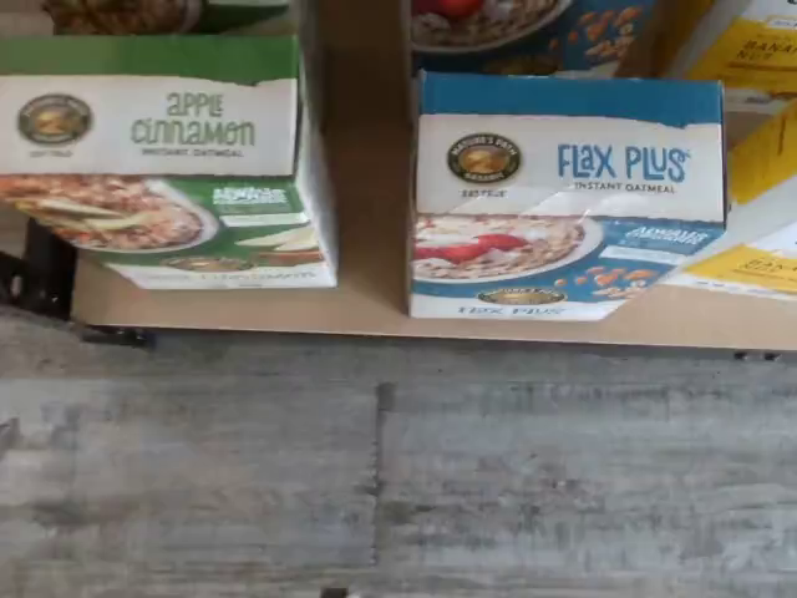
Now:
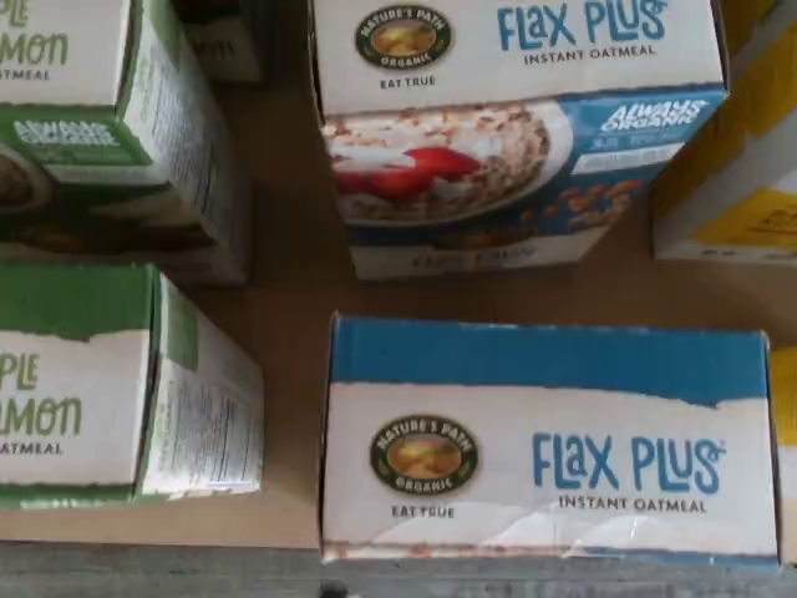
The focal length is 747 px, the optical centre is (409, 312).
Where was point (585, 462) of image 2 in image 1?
[592, 162]
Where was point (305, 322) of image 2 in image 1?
[369, 157]
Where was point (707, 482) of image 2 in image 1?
[675, 176]
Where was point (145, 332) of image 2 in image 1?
[291, 79]
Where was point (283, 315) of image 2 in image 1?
[350, 152]
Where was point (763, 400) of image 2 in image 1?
[716, 124]
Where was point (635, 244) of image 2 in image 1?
hidden
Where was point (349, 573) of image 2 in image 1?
[400, 374]
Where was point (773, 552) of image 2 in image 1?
[719, 221]
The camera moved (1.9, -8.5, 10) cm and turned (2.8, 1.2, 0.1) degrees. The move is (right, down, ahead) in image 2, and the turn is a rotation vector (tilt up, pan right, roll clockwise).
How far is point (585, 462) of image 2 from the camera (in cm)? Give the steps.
In image 1: (592, 162)
Lens distortion: small
Corrected for the turn = (592, 162) rotated by (-2.8, -1.2, -0.1) degrees = (574, 200)
Parallax in y = 200 - 462 = -262 px
Pixels from centre = 200 - 312 = -112 px
Depth = (focal length * move down - pixels from centre * move ahead) / parallax = (747 * (-8.5) - (-112) * 10) / (-262) = (-6349.5 - (-1120)) / (-262) = -5229.5 / (-262) = 20.0 cm
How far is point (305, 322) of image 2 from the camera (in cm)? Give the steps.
In image 1: (369, 157)
Lens distortion: small
Corrected for the turn = (369, 157) rotated by (-2.8, -1.2, -0.1) degrees = (353, 195)
Parallax in y = 195 - 322 = -127 px
Pixels from centre = 195 - 312 = -117 px
Depth = (focal length * move down - pixels from centre * move ahead) / parallax = (747 * (-8.5) - (-117) * 10) / (-127) = (-6349.5 - (-1170)) / (-127) = -5179.5 / (-127) = 40.8 cm
